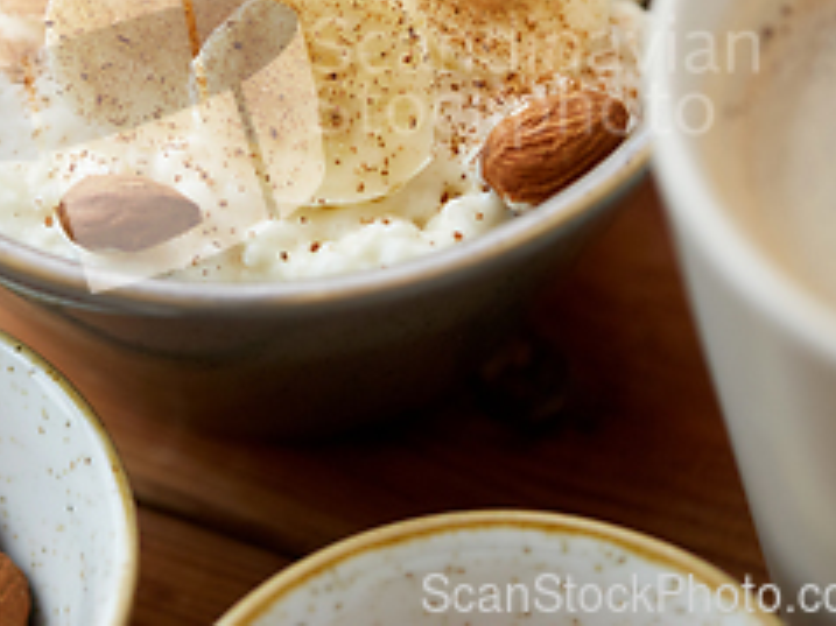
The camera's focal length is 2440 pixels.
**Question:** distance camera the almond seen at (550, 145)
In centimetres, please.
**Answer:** roughly 31.5 centimetres

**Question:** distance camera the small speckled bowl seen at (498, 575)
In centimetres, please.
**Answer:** roughly 29.6 centimetres

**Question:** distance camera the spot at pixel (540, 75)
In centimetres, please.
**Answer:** roughly 33.0 centimetres

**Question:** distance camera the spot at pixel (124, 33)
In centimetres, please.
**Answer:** roughly 32.6 centimetres

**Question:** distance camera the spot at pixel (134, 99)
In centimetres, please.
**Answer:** roughly 32.7 centimetres

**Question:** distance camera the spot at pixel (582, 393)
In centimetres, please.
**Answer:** roughly 34.4 centimetres

